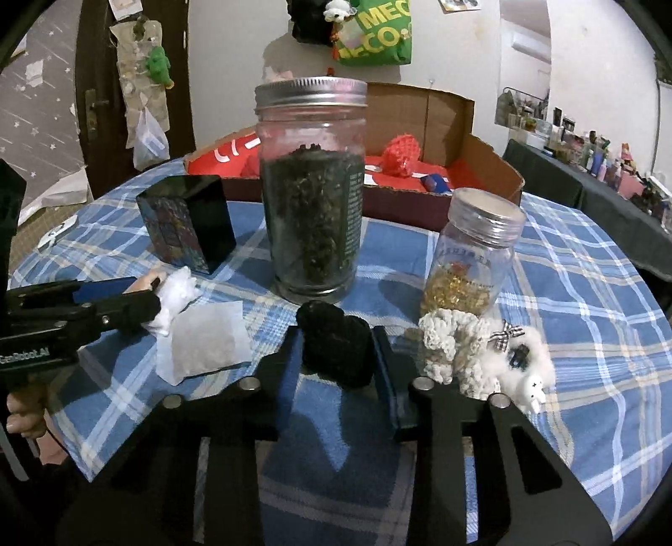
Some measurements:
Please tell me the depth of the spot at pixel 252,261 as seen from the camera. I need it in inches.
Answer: The spot at pixel 252,261 sits about 7.7 inches away.
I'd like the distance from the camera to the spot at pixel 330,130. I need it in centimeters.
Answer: It's 10.1 centimeters away.
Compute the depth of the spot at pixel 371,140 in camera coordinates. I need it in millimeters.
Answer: It's roughly 422 millimeters from the lens.
